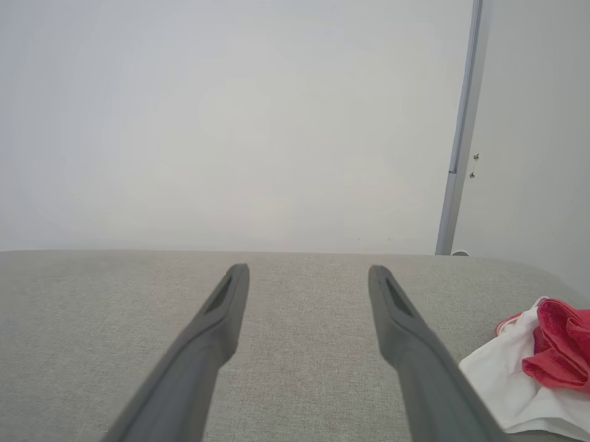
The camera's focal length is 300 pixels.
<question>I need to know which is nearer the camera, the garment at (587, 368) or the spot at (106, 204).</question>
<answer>the garment at (587, 368)</answer>
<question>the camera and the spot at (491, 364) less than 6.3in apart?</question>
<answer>no</answer>
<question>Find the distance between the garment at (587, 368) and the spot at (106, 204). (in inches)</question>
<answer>32.2in</answer>
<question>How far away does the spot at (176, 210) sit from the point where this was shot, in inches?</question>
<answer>26.9in</answer>
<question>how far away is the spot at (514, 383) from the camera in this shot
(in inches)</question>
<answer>9.5in</answer>
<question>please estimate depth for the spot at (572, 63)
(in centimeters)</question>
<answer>52.8cm</answer>
